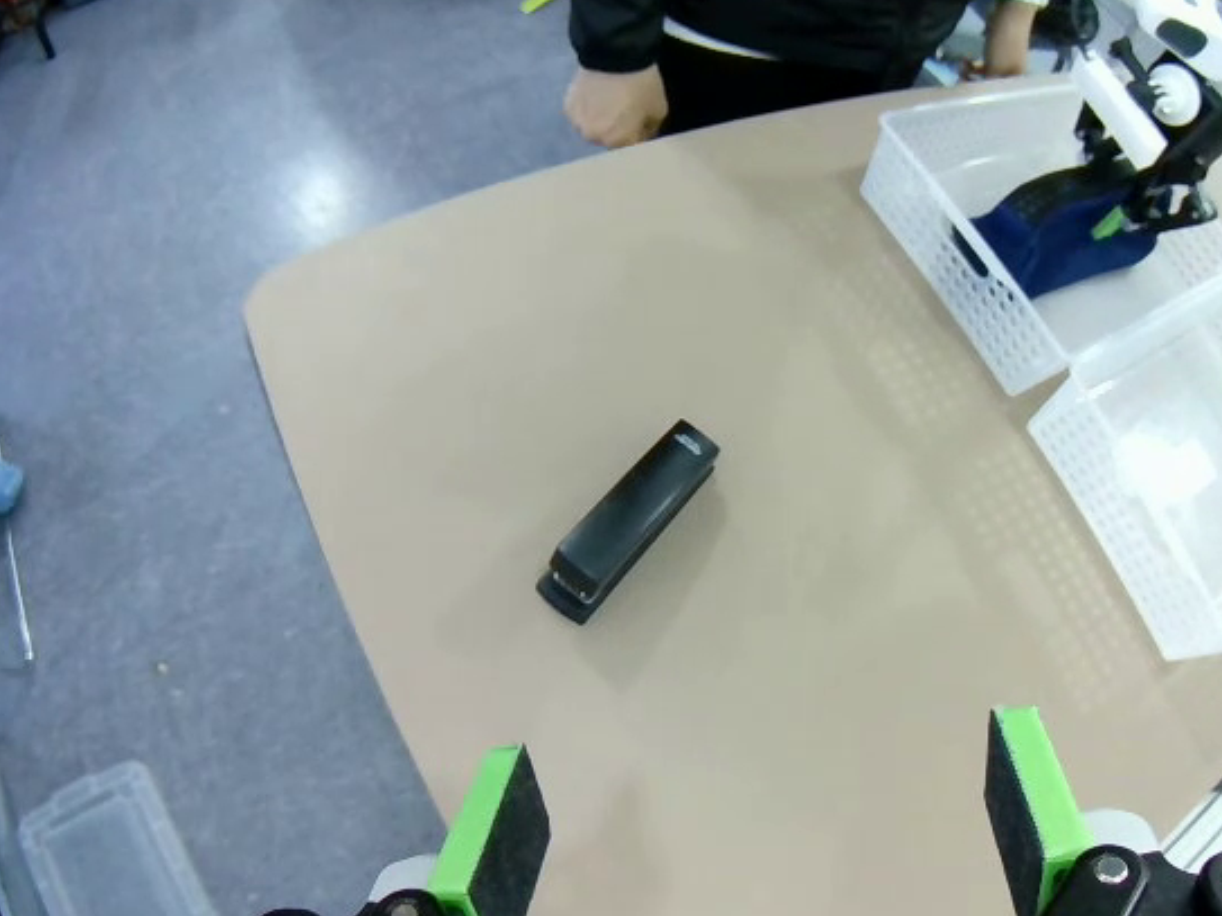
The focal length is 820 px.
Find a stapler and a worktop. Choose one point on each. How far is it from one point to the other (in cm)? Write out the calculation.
Stapler: pixel (631, 523), depth ~ 39.4 cm
Worktop: pixel (863, 712), depth ~ 43.9 cm
Offset across the image ~ 16.4 cm
Depth offset = 43.9 - 39.4 = 4.5 cm
Total distance = sqrt(offset across the image**2 + depth offset**2) = sqrt(16.4**2 + 4.5**2) = 17.0 cm
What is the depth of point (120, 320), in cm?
138.3
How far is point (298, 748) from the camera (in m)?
1.19
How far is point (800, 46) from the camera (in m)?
0.64
